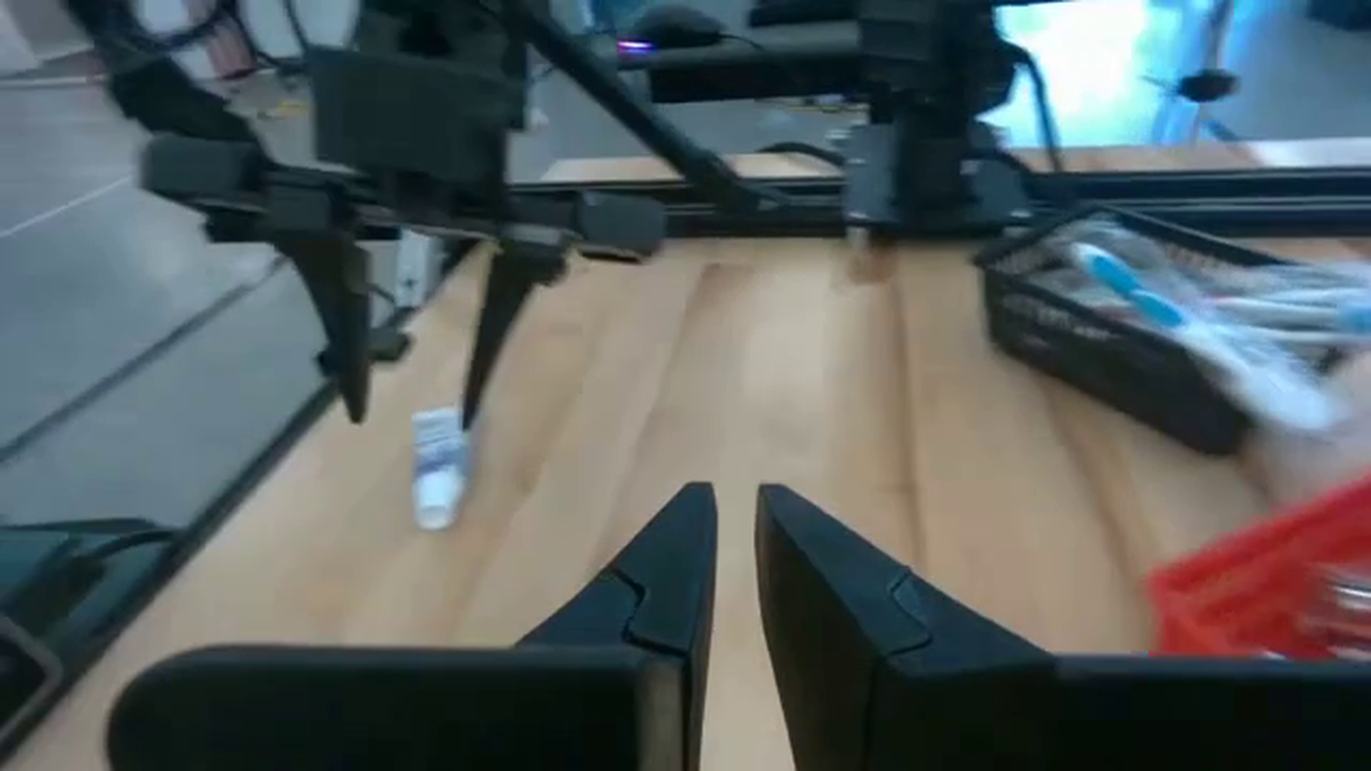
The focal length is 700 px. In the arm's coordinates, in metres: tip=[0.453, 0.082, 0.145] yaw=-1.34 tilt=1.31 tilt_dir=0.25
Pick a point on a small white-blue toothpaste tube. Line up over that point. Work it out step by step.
Small white-blue toothpaste tube: at (440, 437)
Where the gripper would land: below the picture
Gap right in the picture ≈ -0.148 m
Gap up in the picture ≈ 0.198 m
Picture right, in the arm's axes = (cos(yaw), sin(yaw)) = (cos(-1.34), sin(-1.34)) = (0.229, -0.973)
Picture up, in the arm's axes = (-sin(yaw), cos(yaw)) = (0.973, 0.229)
Move = gap right * picture right + gap up * picture up = -0.148 * (0.229, -0.973) + 0.198 * (0.973, 0.229) = (0.159, 0.189) m
New position = tip + move = (0.453, 0.082) + (0.159, 0.189) = (0.612, 0.271) m
Distance to move = sqrt(0.159^2 + 0.189^2) = 0.247 m
Already lined up (within 0.02 m)? 0.247 >= 0.02, so no
